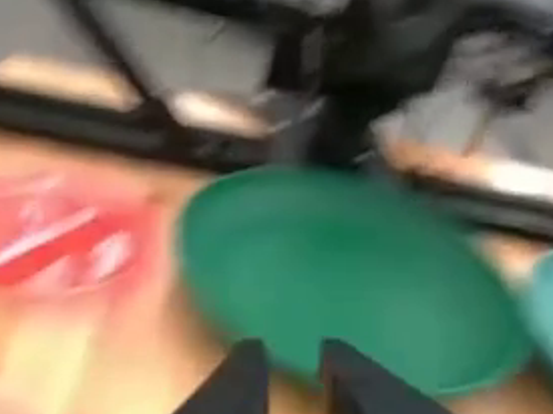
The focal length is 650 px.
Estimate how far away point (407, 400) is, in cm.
8.0
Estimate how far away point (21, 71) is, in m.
0.66
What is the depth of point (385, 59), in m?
0.39
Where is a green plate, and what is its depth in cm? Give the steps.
Location: (320, 258)
Edge pixels: (181, 260), (511, 298)
Size in the image = √((511 − 181)² + (298 − 260)²) = 332 px
True size ≈ 23.6 cm
Depth = focal length × true size ÷ size in the image = 650 × 23.6 ÷ 332 = 46.2 cm
